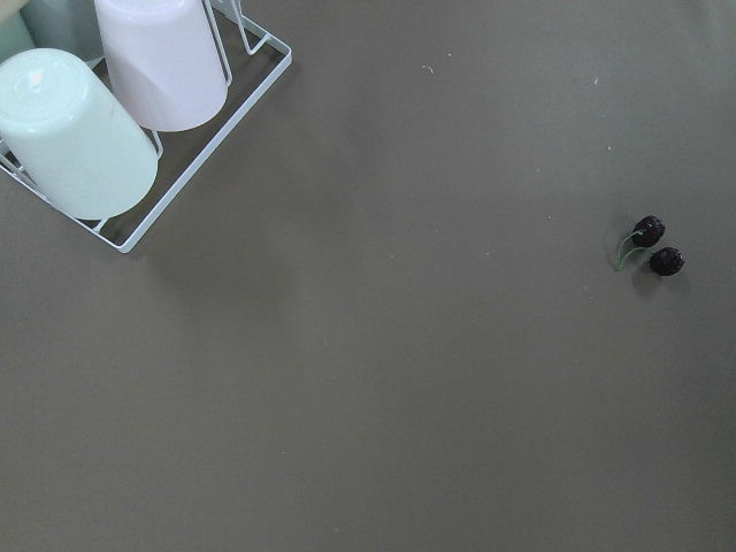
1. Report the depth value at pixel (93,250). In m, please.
0.421
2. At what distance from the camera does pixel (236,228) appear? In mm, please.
439
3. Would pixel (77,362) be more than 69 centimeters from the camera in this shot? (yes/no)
no
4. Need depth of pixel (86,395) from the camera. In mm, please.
395
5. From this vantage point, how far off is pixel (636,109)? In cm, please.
51.6
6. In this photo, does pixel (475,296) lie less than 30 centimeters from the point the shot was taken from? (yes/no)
no
